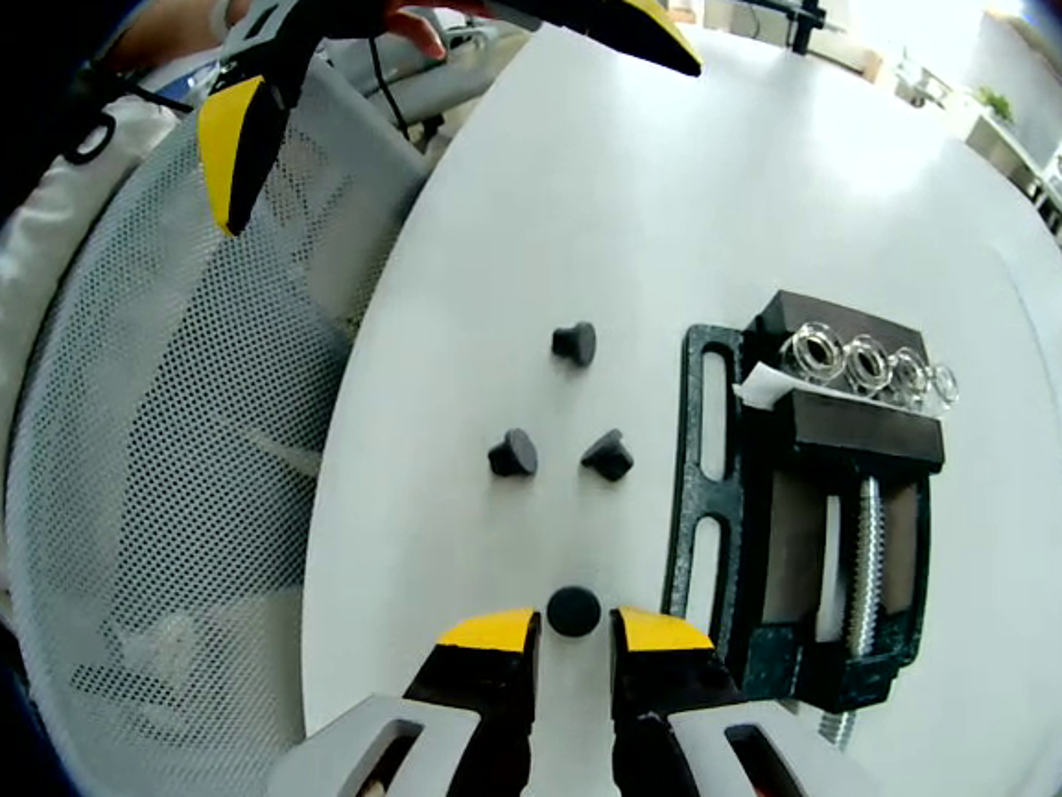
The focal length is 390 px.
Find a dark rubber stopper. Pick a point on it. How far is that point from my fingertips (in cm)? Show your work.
Where the fingertips would meet: at (576, 602), depth ≈ 12.5 cm
Dark rubber stopper: at (609, 458), depth ≈ 14.2 cm
Forward = object depth − fingertip depth = 14.2 − 12.5 = 1.7 cm
Right of the fingertips ≈ 1.2 cm
Down from the fingertips ≈ -4.9 cm
Straight-line distance = √(forward² + right² + down²) = √(1.7² + 1.2² + (-4.9)²) = 5.3 cm
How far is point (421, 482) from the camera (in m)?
0.156
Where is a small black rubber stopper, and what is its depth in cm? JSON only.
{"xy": [572, 611], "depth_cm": 12.3}
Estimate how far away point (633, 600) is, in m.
0.137
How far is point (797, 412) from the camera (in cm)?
11.0
